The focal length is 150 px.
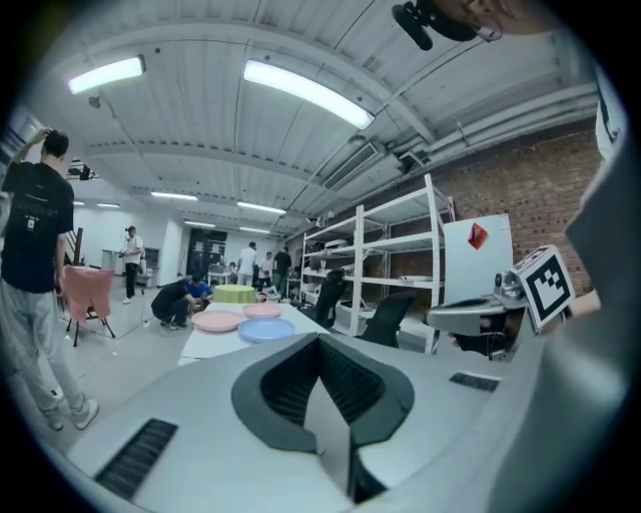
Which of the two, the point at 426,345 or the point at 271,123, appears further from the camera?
the point at 271,123

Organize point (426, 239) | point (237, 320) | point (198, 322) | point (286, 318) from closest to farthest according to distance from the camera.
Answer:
point (198, 322) → point (237, 320) → point (286, 318) → point (426, 239)

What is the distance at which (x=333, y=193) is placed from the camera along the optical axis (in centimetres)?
350.0

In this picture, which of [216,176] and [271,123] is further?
[216,176]

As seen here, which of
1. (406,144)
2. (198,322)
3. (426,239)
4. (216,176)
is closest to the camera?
(198,322)

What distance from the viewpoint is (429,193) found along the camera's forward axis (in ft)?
3.77

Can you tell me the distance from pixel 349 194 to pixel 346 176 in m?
0.58

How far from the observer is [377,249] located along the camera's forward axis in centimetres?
213.6

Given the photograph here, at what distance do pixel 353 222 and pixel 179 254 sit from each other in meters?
6.98

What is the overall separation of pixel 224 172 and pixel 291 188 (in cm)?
152.7

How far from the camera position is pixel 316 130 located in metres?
1.71

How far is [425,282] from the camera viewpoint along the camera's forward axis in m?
1.15

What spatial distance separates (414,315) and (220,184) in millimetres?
4568

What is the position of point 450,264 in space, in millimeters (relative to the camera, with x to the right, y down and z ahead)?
(1057, 67, 1013)

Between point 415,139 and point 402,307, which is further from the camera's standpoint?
point 415,139

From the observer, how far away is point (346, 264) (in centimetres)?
321.2

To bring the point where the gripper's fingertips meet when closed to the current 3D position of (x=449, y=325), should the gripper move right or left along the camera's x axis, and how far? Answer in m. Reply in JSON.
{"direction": "right", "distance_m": 0.151}

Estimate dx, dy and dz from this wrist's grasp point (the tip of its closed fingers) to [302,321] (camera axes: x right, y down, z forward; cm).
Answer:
(-11.3, 33.3, 73.8)

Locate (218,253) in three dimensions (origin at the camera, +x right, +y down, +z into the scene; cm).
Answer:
(-408.5, -7.3, 539.5)

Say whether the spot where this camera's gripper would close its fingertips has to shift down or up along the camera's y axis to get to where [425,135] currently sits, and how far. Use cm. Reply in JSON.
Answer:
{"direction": "up", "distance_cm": 149.7}

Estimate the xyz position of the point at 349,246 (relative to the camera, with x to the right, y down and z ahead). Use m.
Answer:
(0.407, -0.128, 2.152)

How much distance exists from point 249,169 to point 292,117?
1.52 metres

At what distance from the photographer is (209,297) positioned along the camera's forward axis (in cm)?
261.8

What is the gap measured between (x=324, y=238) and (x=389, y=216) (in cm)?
187.9

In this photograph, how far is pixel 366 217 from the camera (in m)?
2.06

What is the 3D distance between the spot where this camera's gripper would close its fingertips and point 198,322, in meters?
0.75

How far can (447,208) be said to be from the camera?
1.44m
